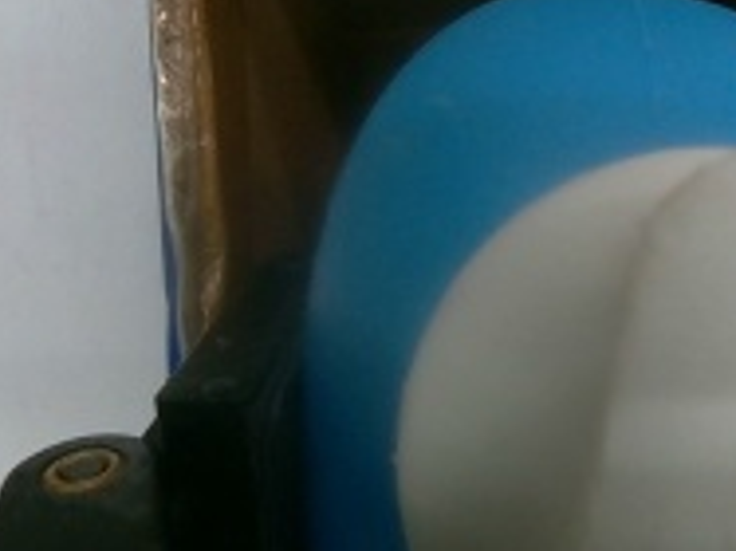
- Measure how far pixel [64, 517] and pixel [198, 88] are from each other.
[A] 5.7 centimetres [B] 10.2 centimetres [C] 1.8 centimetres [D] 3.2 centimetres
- [A] 5.7 centimetres
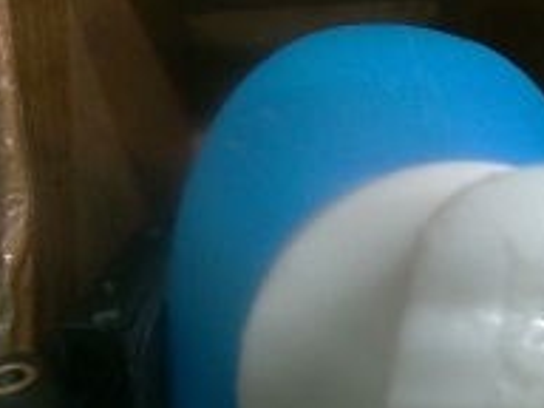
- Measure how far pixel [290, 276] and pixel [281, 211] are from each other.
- 0.7 centimetres
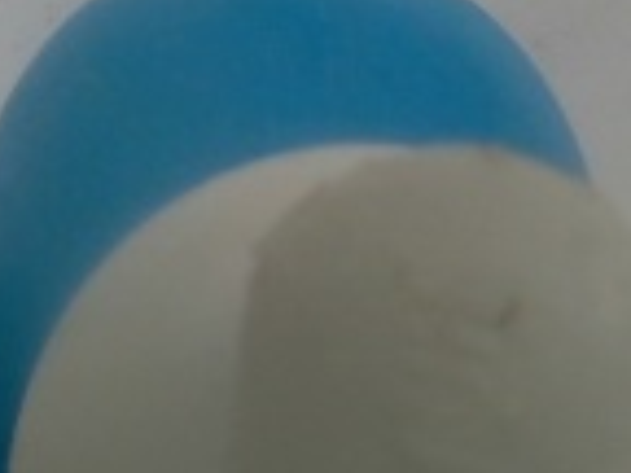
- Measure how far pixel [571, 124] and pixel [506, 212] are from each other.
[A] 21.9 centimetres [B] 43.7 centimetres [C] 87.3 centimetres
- [A] 21.9 centimetres
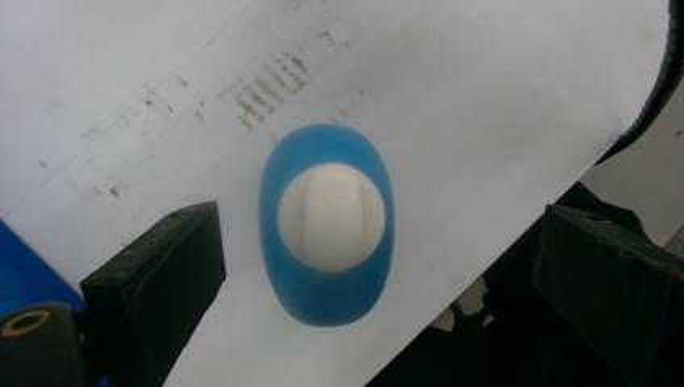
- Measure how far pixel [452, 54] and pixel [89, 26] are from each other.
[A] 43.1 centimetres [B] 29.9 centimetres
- [B] 29.9 centimetres
